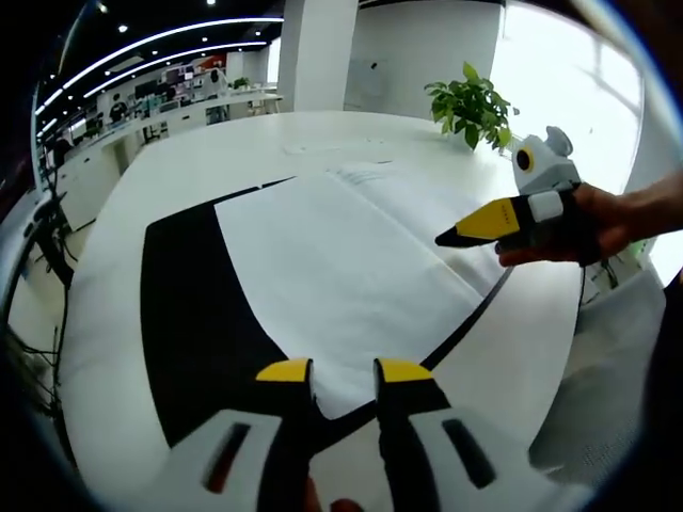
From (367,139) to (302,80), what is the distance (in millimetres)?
2336

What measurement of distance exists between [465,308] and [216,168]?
0.459m

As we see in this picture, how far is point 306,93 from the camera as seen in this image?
219.0cm

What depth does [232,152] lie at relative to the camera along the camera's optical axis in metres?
0.431

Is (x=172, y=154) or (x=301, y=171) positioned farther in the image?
(x=172, y=154)

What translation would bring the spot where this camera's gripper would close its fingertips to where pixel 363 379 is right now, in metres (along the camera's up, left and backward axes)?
(-0.026, -0.010, -0.022)

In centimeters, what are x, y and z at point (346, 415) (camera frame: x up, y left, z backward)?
(-10.4, -0.1, -12.0)

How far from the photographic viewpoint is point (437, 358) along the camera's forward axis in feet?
0.505

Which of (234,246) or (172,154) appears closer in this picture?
(234,246)

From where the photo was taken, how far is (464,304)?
18.6 centimetres

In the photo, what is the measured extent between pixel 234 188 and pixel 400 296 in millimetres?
283

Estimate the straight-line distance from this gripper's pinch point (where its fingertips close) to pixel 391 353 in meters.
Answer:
0.050

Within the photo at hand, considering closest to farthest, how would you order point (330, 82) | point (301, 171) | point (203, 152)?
point (301, 171) → point (203, 152) → point (330, 82)

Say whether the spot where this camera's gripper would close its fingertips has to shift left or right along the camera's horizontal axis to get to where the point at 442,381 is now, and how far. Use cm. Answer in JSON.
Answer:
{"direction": "right", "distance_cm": 7.1}

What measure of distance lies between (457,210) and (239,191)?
13.02 inches

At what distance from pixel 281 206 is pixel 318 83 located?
280.8 cm

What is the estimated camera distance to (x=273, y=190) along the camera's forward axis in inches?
11.82

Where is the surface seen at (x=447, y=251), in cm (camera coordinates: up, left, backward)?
(0.5, -11.7, -23.7)

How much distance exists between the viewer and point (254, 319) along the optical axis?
0.533 feet

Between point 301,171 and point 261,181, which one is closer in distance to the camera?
point 261,181

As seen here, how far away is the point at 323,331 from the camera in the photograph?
0.529 ft

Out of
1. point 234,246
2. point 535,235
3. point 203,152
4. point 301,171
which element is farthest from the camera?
point 203,152

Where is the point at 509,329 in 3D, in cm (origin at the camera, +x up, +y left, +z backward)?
(-7.6, -17.1, -17.7)

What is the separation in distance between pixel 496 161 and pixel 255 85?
6444 mm

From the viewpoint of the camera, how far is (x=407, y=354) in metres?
0.152

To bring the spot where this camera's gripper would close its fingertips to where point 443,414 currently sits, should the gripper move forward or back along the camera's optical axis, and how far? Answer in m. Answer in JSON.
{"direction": "back", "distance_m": 0.057}

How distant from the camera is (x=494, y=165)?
2.199 feet
